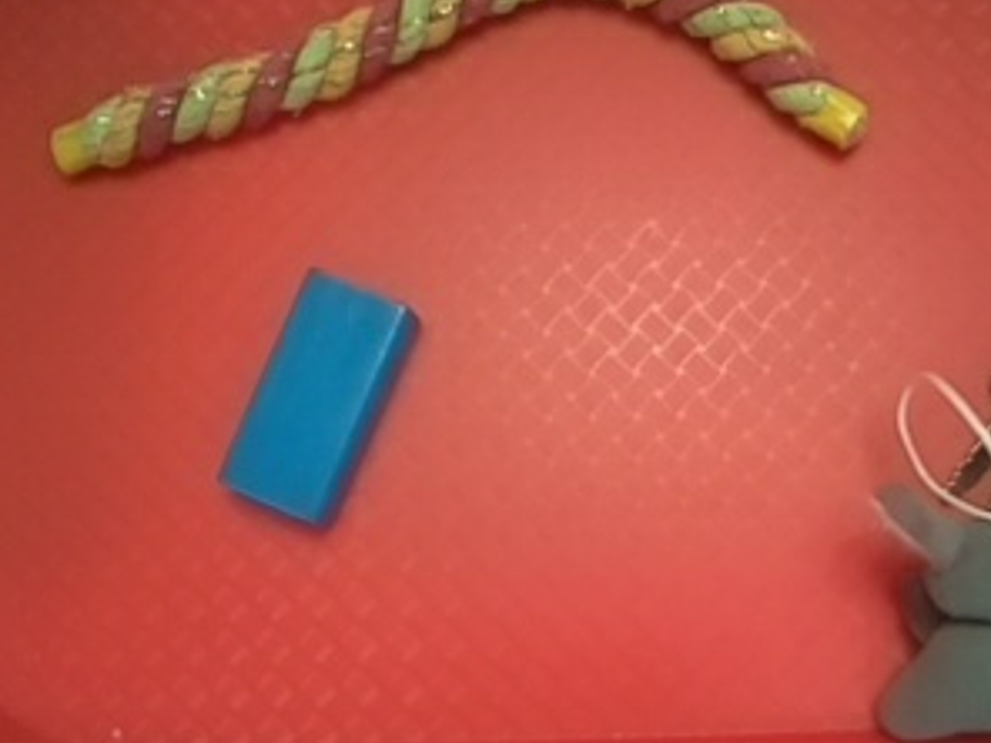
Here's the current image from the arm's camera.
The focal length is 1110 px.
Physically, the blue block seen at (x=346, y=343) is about 6.0 centimeters in length.
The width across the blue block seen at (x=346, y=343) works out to 3.0 centimeters.
